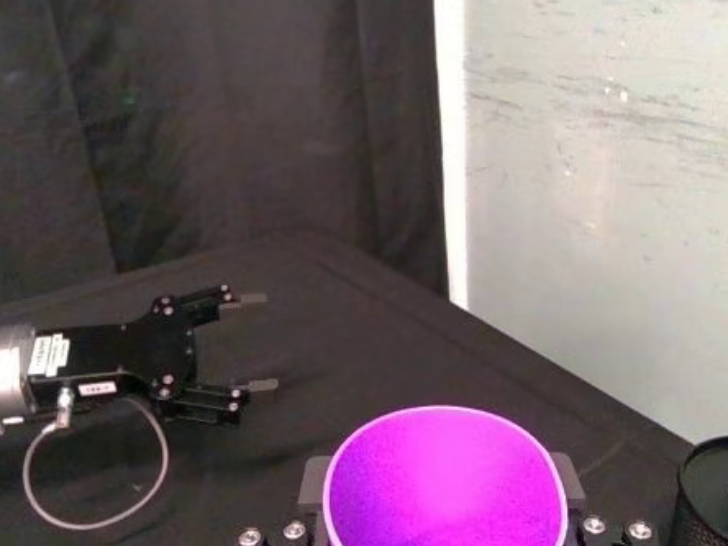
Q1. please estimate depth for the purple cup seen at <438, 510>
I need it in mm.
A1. 167 millimeters, roughly.

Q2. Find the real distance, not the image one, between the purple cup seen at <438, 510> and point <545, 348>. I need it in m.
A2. Best guess: 0.892 meters.

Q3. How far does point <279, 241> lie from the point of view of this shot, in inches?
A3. I'd say 35.4 inches.

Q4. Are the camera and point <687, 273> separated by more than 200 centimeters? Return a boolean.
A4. false

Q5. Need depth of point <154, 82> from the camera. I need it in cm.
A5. That's 80.0 centimeters.

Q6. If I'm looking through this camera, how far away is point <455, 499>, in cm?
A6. Around 16.6 centimeters.

